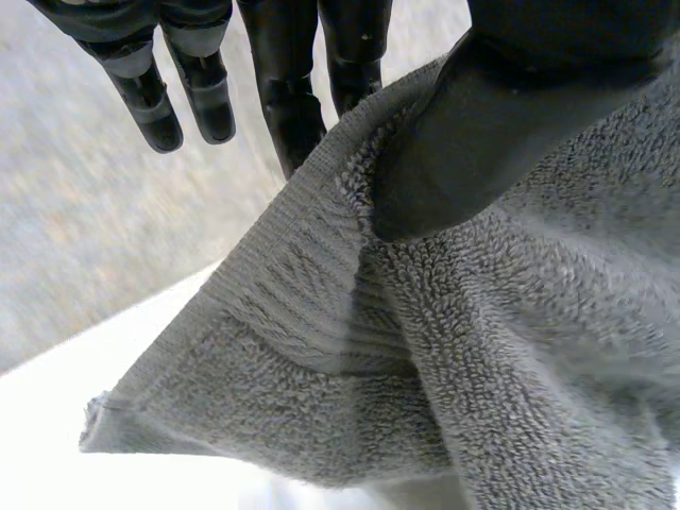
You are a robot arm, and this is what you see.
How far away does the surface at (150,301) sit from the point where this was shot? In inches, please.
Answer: The surface at (150,301) sits about 26 in away.
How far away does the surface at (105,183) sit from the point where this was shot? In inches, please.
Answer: The surface at (105,183) sits about 24 in away.
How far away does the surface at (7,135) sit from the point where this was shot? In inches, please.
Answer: The surface at (7,135) sits about 21 in away.
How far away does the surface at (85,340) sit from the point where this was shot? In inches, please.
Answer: The surface at (85,340) sits about 23 in away.
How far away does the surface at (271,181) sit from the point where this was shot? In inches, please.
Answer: The surface at (271,181) sits about 29 in away.
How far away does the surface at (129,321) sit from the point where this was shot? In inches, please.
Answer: The surface at (129,321) sits about 23 in away.
